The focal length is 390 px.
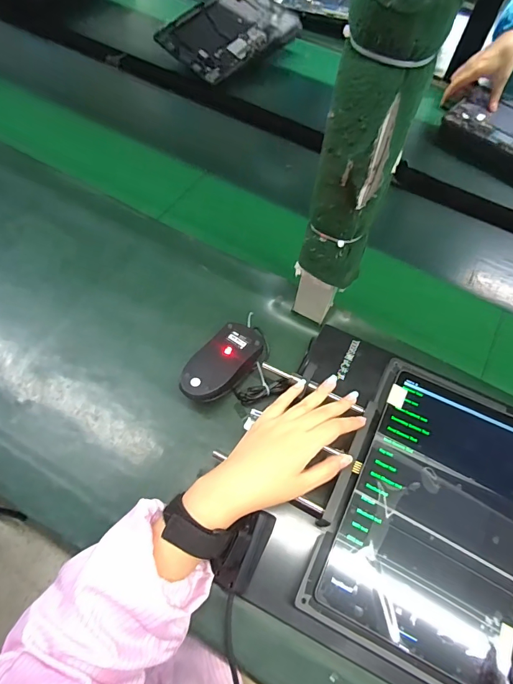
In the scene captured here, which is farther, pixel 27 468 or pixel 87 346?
pixel 87 346

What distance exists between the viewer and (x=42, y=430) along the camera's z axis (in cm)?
42.8

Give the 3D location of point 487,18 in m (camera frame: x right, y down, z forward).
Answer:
(0.430, -0.596, 0.758)

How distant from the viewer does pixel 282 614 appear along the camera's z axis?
1.117ft

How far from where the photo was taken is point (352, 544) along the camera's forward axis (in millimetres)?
354

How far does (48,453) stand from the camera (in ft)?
1.359

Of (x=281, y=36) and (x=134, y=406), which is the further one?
(x=281, y=36)

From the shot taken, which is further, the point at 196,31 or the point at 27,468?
the point at 196,31

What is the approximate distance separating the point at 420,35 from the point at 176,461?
40.2cm

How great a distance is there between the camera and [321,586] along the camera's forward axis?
1.100 feet

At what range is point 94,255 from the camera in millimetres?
543

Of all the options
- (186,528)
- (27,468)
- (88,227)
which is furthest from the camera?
(88,227)

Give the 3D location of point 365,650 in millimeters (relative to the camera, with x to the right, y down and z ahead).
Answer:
(95, 269, 320)

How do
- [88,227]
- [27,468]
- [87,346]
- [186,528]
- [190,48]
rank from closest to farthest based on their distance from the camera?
[186,528], [27,468], [87,346], [88,227], [190,48]

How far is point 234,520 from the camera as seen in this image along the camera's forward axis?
32.2 centimetres

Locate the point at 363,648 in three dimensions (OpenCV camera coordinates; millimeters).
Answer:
(93, 267, 320)

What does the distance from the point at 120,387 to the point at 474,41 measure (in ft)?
3.043

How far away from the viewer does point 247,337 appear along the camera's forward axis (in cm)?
46.5

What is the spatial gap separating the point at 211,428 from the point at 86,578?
18.7 cm

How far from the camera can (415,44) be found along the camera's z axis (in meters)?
0.244

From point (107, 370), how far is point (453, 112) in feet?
2.562

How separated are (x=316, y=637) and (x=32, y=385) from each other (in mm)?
399

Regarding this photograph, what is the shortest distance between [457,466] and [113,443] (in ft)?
1.202
